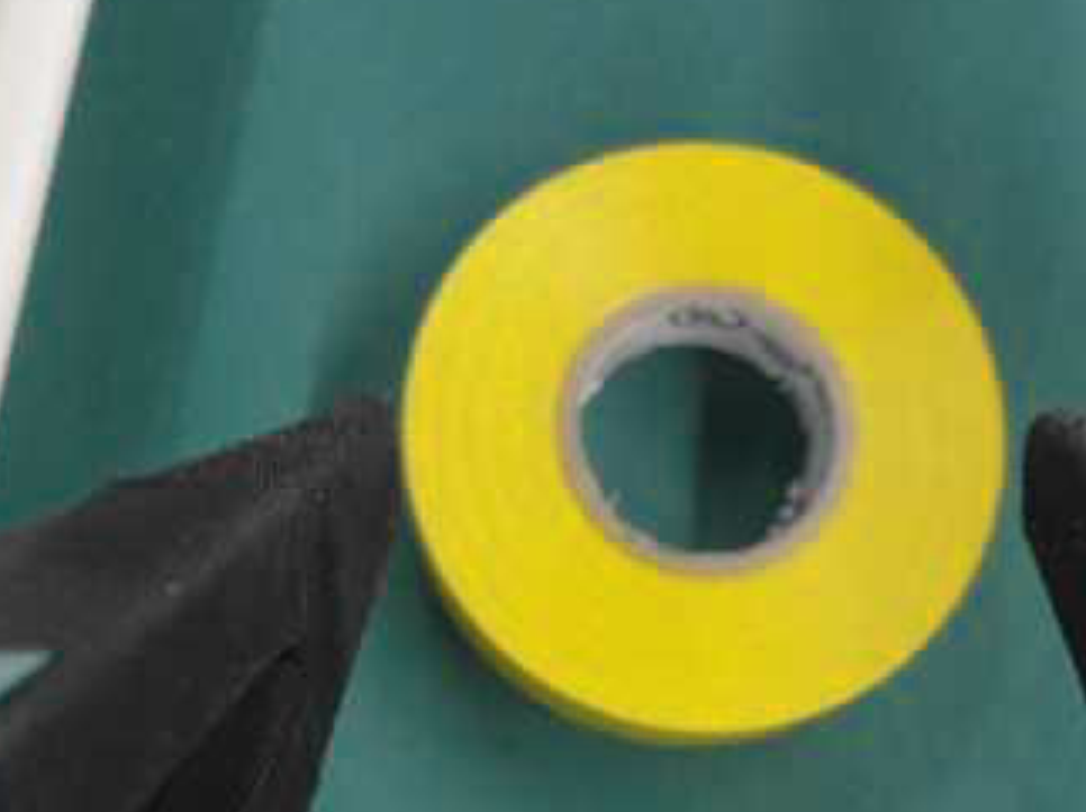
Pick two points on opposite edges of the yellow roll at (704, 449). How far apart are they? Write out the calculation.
True size ≈ 7.4 cm
Edge pixels: (704, 146), (704, 739)
Size in pixels = 739 − 146 = 593 px
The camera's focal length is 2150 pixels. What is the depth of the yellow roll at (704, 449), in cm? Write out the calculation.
Depth = focal length × true size / size in pixels = 2150 × 7.4 / 593 = 26.8 cm
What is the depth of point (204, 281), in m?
0.28
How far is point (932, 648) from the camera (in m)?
0.28
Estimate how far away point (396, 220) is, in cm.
28.2
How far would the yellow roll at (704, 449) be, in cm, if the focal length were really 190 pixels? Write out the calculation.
Depth = focal length × true size / size in pixels = 190 × 7.4 / 593 = 2.4 cm
